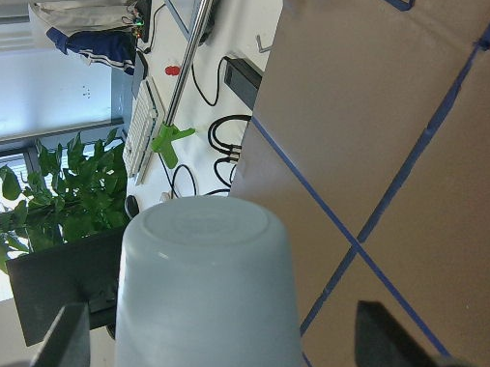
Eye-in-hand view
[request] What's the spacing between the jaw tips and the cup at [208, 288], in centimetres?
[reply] 2.9 cm
